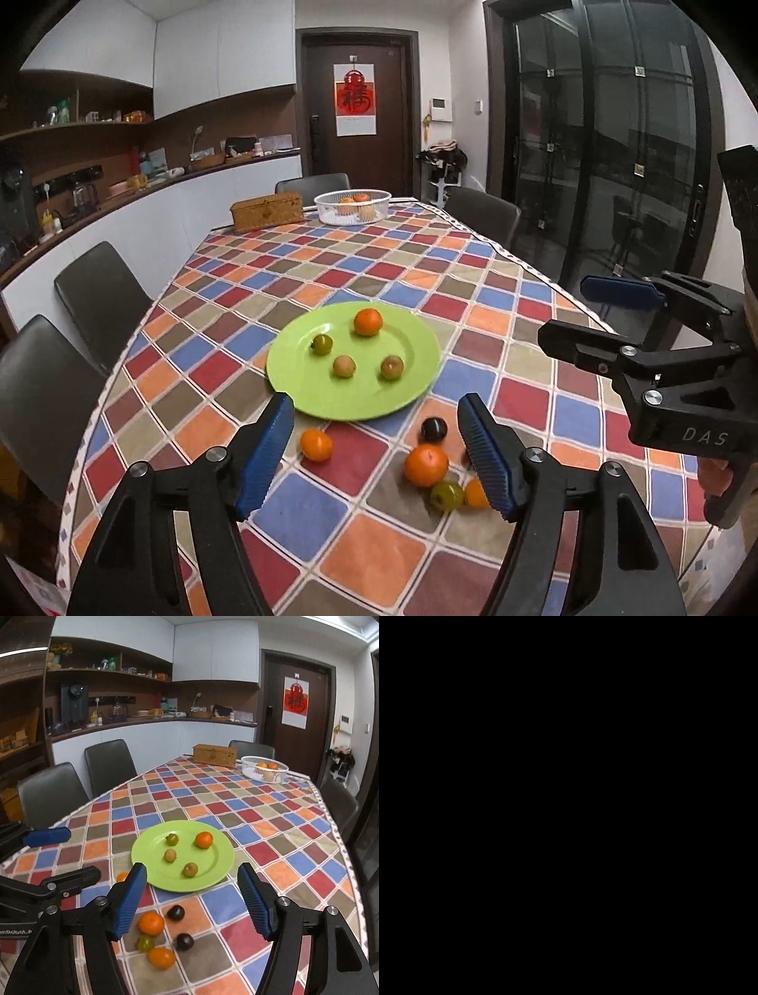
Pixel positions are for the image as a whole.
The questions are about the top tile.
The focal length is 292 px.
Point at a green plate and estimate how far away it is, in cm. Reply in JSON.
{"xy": [412, 373], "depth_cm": 33.6}
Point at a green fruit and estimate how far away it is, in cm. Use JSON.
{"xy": [321, 344], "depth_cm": 37.1}
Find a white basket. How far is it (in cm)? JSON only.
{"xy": [352, 207], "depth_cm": 82.3}
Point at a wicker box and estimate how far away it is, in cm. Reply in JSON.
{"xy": [267, 215], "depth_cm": 90.3}
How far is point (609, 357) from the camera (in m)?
0.088
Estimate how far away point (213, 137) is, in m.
1.590
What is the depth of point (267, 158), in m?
1.625
